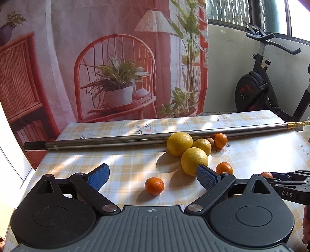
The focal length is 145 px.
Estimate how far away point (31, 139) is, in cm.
43.2
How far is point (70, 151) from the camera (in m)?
0.358
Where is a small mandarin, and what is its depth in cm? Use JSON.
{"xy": [154, 185], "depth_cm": 23.6}
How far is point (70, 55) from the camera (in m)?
0.420
